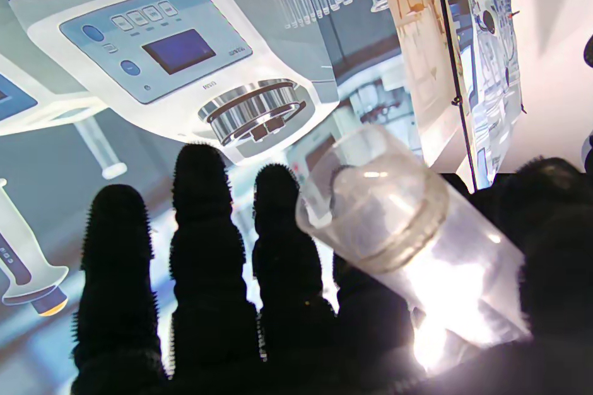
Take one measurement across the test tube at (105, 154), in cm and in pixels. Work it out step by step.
Actual span: about 9.8 cm
Opposite edges: (85, 119), (117, 175)
Apparent span = sqrt((117 - 85)^2 + (175 - 119)^2) = 64 px
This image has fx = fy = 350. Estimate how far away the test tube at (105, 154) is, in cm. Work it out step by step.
Distance = focal length * actual span / apparent span = 350 * 9.8 / 64 = 53.6 cm
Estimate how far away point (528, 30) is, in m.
3.246
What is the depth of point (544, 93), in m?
3.380
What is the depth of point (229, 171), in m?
0.718
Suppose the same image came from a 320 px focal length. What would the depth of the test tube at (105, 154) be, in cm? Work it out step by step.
Distance = focal length * actual span / apparent span = 320 * 9.8 / 64 = 49.0 cm
